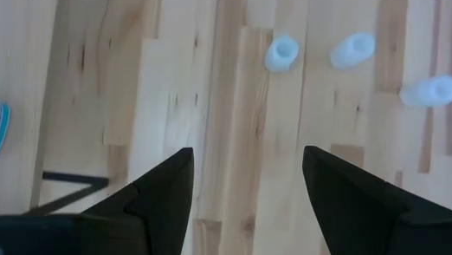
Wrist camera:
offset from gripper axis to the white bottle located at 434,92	22.8 centimeters to the right, 3.1 centimeters down
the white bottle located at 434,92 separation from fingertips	30.9 centimeters
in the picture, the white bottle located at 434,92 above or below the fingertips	above
